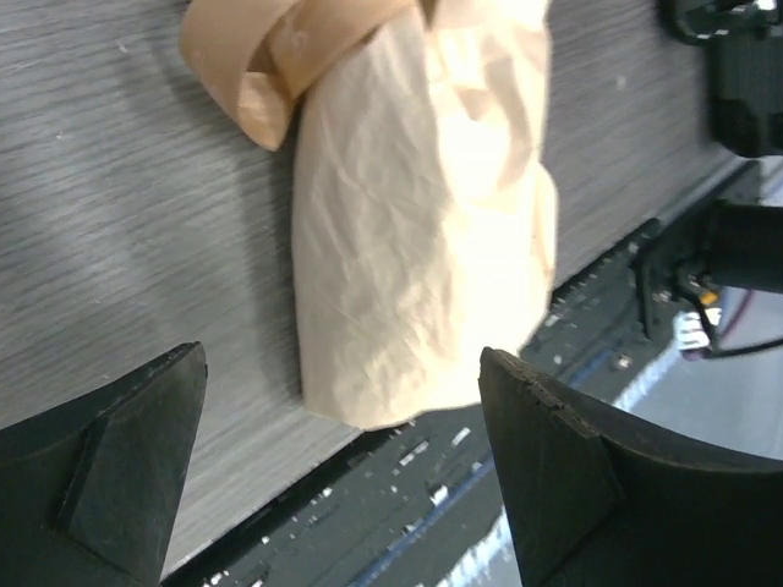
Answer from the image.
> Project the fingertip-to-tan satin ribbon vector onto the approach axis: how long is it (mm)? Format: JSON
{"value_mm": 58}
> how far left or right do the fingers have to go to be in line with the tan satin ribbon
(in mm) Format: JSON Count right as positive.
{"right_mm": -21}
